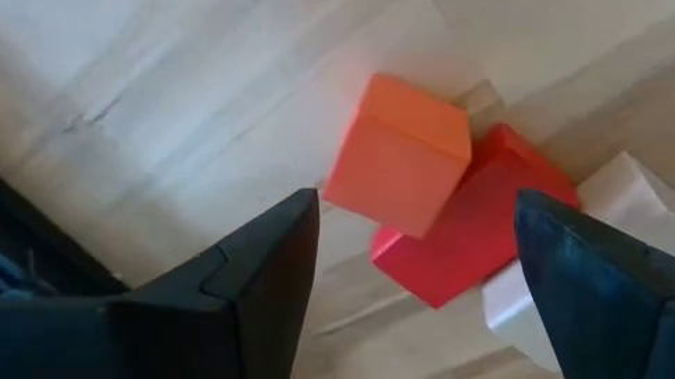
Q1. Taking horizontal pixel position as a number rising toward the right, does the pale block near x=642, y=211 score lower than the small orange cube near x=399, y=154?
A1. No

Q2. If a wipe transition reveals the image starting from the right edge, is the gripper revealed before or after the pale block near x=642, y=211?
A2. After

